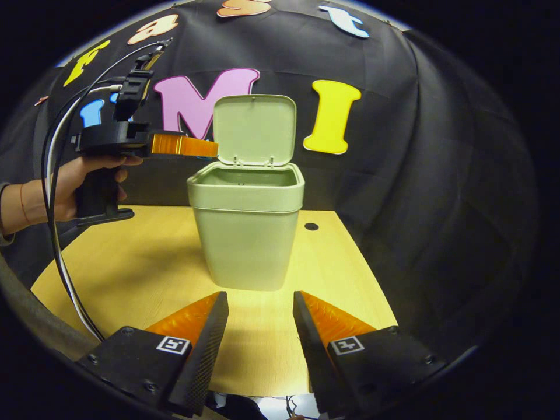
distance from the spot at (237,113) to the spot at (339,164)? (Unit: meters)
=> ~0.411 m
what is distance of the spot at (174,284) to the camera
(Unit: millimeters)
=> ~377 mm
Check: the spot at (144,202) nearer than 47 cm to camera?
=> no
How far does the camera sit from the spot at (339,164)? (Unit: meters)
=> ~0.634 m
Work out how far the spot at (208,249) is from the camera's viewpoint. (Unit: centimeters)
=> ~34.0 cm
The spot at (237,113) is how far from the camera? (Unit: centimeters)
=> ~37.0 cm
